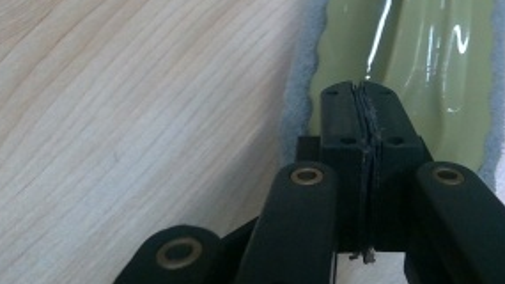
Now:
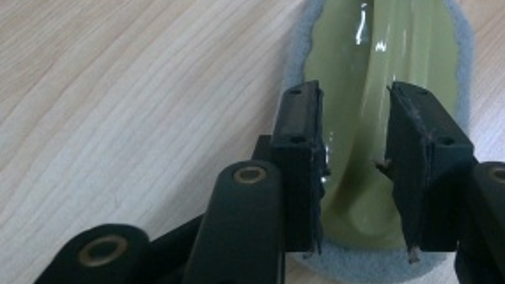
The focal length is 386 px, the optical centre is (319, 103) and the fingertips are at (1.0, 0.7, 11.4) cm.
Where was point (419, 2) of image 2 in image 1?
out of view
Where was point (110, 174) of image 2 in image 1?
[111, 126]
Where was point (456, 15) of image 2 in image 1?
out of view
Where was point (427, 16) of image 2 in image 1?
out of view
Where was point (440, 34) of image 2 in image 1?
out of view
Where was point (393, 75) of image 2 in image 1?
[430, 20]
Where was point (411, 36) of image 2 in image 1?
out of view
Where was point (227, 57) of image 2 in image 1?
[241, 7]
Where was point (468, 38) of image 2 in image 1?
out of view
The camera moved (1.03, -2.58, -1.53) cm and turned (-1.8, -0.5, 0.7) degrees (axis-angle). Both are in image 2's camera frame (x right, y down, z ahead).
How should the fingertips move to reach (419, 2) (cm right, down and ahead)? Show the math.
In image 1: out of view, so can't triangulate
Depth by eye ≈ 14.6 cm
Right of the camera = (x - centre x) × depth / focal length = (419 - 319) × 14.6 / 386 = 3.8 cm
Down from the camera = (y - centre y) × depth / focal length = (2 - 103) × 14.6 / 386 = -3.8 cm
Offset = (right, down, depth) - fingertips = (3.8, -3.8, 14.6) - (1.0, 0.7, 11.4) = (2.8, -4.5, 3.2) cm
Would closing now pinch that exact spot? no
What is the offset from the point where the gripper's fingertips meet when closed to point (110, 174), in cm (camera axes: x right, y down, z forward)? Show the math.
In image 1: (111, 126)
Lens distortion: small
With the camera's turn undone = (111, 126) rotated by (1.8, 0.5, -0.7) degrees = (116, 116)
Shift in y = 116 - 174 = -58 px
Pixels from centre = 116 - 103 = 13 px
Depth = (focal length × move down - pixels from centre × move ahead) / shift = (386 × (-2.58) - 13 × (-1.53)) / (-58) = (-995.88 - (-19.89)) / (-58) = -975.99 / (-58) = 16.8 cm
Right of the camera = (x - centre x) × depth / focal length = (110 - 319) × 16.8 / 386 = -9.1 cm
Down from the camera = (y - centre y) × depth / focal length = (174 - 103) × 16.8 / 386 = 3.1 cm
Offset = (right, down, depth) - fingertips = (-9.1, 3.1, 16.8) - (1.0, 0.7, 11.4) = (-10.1, 2.4, 5.4) cm
Would closing now pinch that exact spot? no
